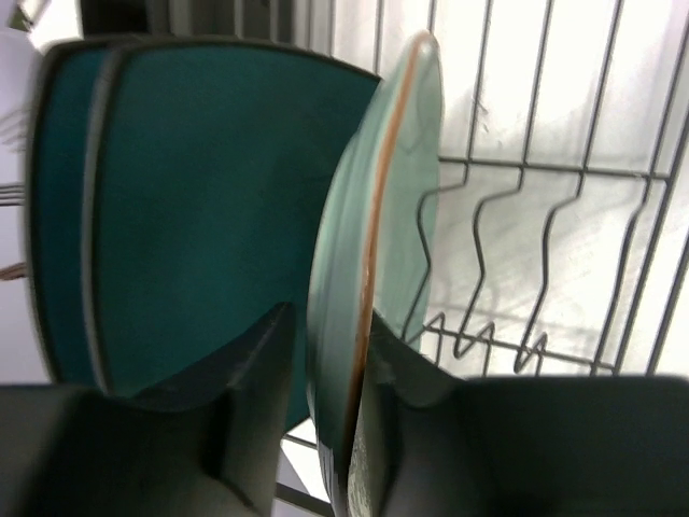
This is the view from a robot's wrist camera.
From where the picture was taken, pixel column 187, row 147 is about 141 mm away.
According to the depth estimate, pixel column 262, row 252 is 181 mm from the camera.
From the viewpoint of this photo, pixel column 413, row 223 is 201 mm away.
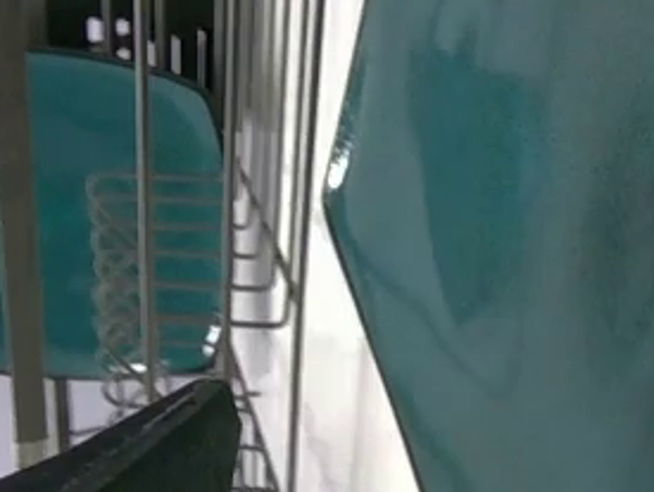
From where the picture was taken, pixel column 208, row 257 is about 513 mm away.
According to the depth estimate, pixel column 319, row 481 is 437 mm from the camera.
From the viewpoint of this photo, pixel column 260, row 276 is 509 mm away.
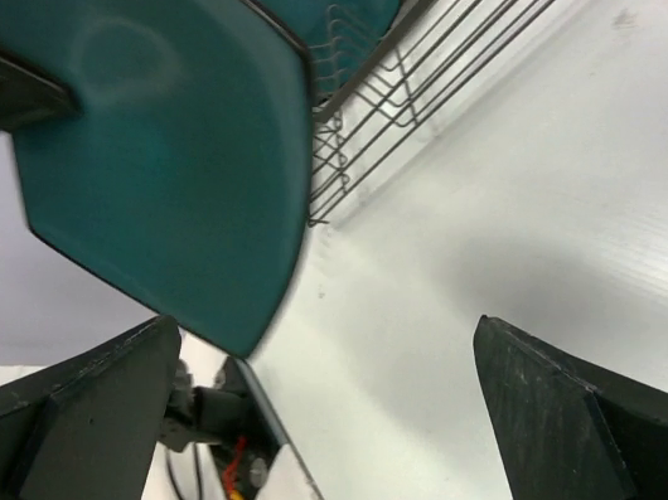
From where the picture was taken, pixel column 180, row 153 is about 218 mm away.
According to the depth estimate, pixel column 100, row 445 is 98 mm from the camera.
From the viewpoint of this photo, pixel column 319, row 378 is 493 mm away.
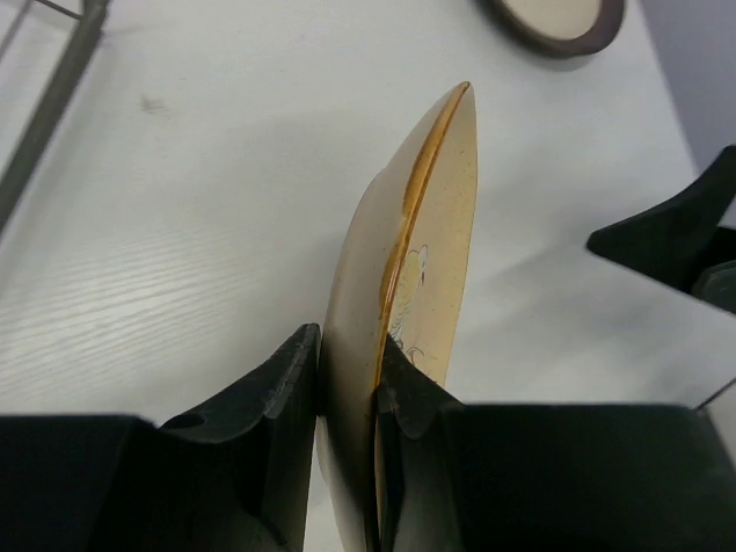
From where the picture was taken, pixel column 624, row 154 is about 530 mm away.
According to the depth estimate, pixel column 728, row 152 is 291 mm from the camera.
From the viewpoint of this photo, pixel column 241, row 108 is 351 mm away.
